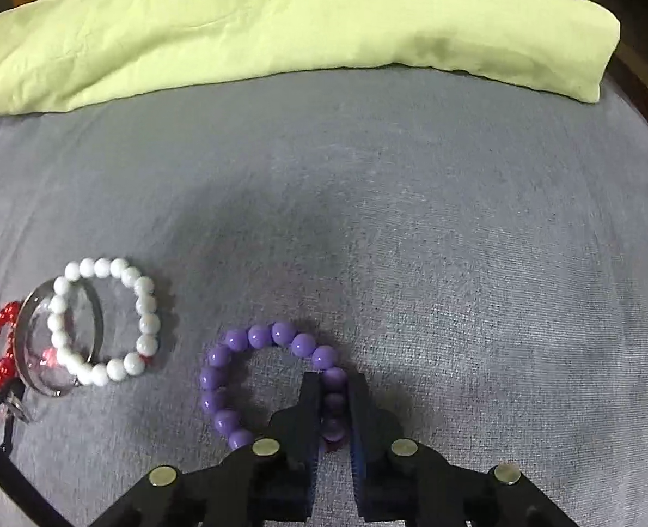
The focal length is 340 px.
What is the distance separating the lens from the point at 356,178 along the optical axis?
17.0 cm

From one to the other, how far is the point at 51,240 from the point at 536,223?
29.6 centimetres

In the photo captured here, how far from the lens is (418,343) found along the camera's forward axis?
130 millimetres

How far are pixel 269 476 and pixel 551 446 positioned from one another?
0.12 metres

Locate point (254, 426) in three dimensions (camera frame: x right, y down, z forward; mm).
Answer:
(-27, 62, 115)

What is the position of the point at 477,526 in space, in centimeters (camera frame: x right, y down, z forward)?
(3.7, 6.2, 5.6)

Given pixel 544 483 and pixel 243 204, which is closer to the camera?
pixel 544 483

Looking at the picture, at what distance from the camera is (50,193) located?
19.0 centimetres

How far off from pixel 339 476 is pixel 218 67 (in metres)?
0.28

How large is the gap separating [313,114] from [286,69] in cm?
6.4

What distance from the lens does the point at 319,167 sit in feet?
0.57

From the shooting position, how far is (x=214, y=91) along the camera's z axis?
0.23 m

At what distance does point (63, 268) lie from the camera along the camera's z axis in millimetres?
155

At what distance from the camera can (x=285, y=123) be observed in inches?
7.68

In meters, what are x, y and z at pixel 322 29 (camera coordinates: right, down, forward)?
(-0.002, -0.179, 0.210)

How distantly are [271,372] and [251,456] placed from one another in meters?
0.05

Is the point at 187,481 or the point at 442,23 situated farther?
the point at 442,23

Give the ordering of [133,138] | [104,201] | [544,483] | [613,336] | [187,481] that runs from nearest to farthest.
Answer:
[187,481] < [544,483] < [613,336] < [104,201] < [133,138]

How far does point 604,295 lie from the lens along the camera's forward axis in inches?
5.36

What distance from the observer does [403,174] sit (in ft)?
0.56

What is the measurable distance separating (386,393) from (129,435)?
111mm

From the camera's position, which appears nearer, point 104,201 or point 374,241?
point 374,241

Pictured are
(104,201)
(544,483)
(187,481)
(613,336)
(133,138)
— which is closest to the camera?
(187,481)
